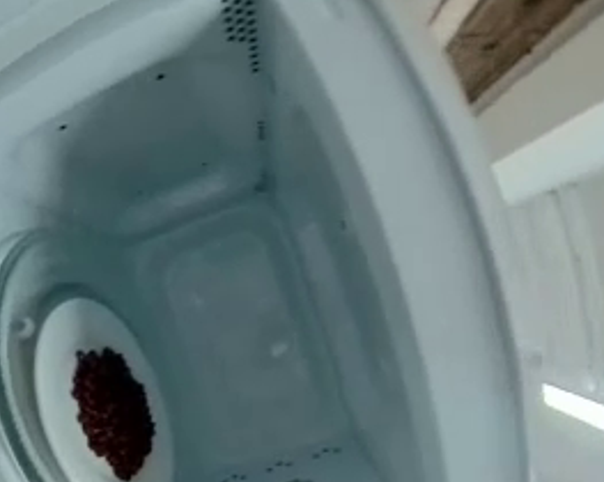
[INFO] distant one of the white plate at 60,457, pixel 272,446: pixel 272,446
[INFO] straight-line distance the white plate at 60,457 to pixel 474,221: 21.0 cm
[INFO] distance pixel 102,308 to pixel 272,446: 23.8 cm
[INFO] closer: pixel 474,221 or pixel 164,315: pixel 474,221
